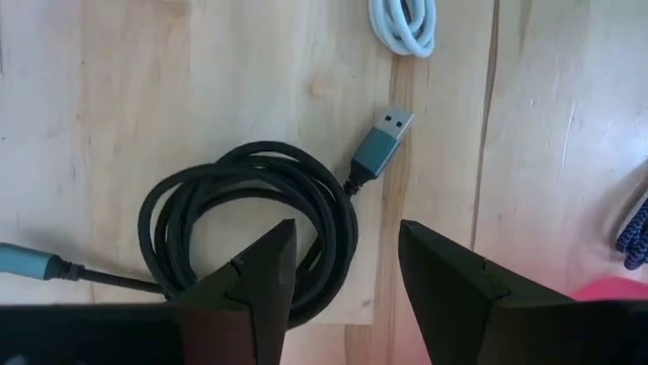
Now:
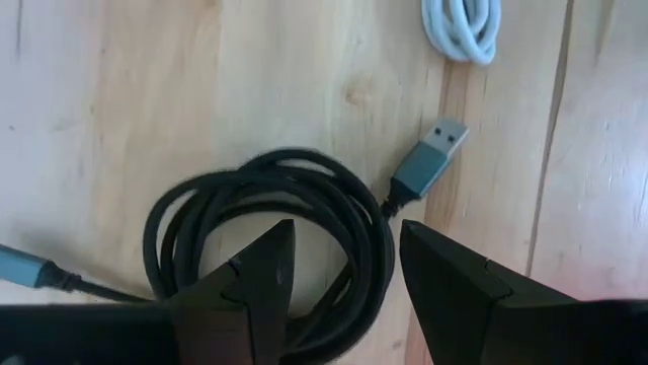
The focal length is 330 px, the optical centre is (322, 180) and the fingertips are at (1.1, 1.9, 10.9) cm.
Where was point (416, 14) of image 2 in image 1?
[364, 15]
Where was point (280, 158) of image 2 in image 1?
[253, 152]
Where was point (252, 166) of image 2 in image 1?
[228, 159]
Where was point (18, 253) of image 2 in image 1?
[25, 250]
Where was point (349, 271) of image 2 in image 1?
[319, 244]
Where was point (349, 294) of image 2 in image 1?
[321, 260]
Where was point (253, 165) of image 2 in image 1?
[229, 158]
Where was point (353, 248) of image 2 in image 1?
[320, 223]
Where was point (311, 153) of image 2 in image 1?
[280, 146]
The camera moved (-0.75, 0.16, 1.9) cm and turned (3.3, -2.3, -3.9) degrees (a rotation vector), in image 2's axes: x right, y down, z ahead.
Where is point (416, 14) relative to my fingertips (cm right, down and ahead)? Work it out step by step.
Match in image 1: (364, 15)
Lens distortion: small
With the camera's turn undone = (364, 15) rotated by (-3.3, 2.3, 3.9) degrees = (387, 41)
Parallax in x = 387 - 416 = -29 px
Pixels from centre = 387 - 322 = 65 px
Depth = (focal length * move right - pixels from centre * move ahead) / parallax = (330 * (-0.75) - 65 * 1.9) / (-29) = (-247.5 - 123.5) / (-29) = -371 / (-29) = 12.8 cm
Right of the camera = (x - centre x) * depth / focal length = (416 - 322) * 12.8 / 330 = 3.6 cm
Down from the camera = (y - centre y) * depth / focal length = (14 - 180) * 12.8 / 330 = -6.4 cm
From the fingertips = (right, down, depth) - fingertips = (3.6, -6.4, 12.8) - (1.1, 1.9, 10.9) = (2.5, -8.3, 1.9) cm
Between the fingers? no
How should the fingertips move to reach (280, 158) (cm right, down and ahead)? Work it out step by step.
Match in image 1: (253, 152)
Lens distortion: small
With the camera's turn undone = (253, 152) rotated by (-3.3, 2.3, 3.9) degrees = (268, 167)
Parallax in x = 268 - 280 = -12 px
Pixels from centre = 268 - 322 = -54 px
Depth = (focal length * move right - pixels from centre * move ahead) / parallax = (330 * (-0.75) - (-54) * 1.9) / (-12) = (-247.5 - (-102.6)) / (-12) = -144.9 / (-12) = 12.1 cm
Right of the camera = (x - centre x) * depth / focal length = (280 - 322) * 12.1 / 330 = -1.5 cm
Down from the camera = (y - centre y) * depth / focal length = (158 - 180) * 12.1 / 330 = -0.8 cm
From the fingertips = (right, down, depth) - fingertips = (-1.5, -0.8, 12.1) - (1.1, 1.9, 10.9) = (-2.6, -2.7, 1.2) cm
Between the fingers? no
